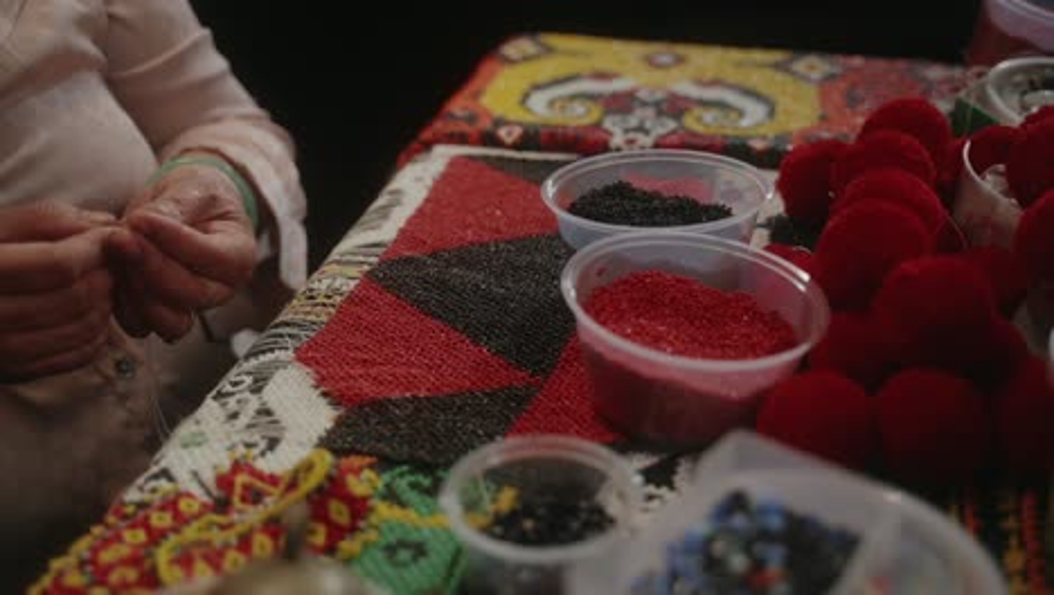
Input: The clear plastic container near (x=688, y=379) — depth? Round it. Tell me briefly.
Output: 67 cm, roughly.
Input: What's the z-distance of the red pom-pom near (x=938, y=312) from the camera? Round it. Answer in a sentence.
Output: The depth is 64 cm.
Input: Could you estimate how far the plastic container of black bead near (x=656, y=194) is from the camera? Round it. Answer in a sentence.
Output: I'd estimate 81 cm.
